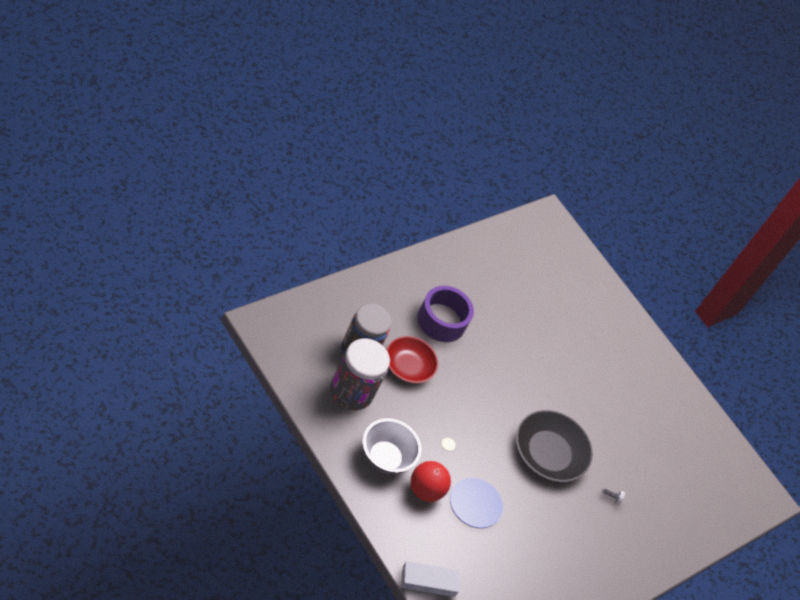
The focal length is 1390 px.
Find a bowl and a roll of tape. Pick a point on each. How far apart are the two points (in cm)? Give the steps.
Bowl: at (391, 446), depth ≈ 237.1 cm
Roll of tape: at (452, 302), depth ≈ 257.7 cm
Offset in the image plane ≈ 27.0 cm
Depth offset = 257.7 − 237.1 = 20.6 cm
Straight-line distance = √(offset in the image plane² + depth offset²) = √(27.0² + 20.6²) = 34.0 cm
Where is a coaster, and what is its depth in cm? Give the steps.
Pixel: (476, 503)
Opposite edges: (457, 484), (495, 522)
Apparent size = √((495 − 457)² + (522 − 484)²) = 54 px
True size ≈ 9.3 cm
Distance = focal length × true size ÷ apparent size = 1390 × 9.3 ÷ 54 = 239.4 cm
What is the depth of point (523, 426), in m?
2.455
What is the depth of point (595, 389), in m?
2.576
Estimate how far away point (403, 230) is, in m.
3.776
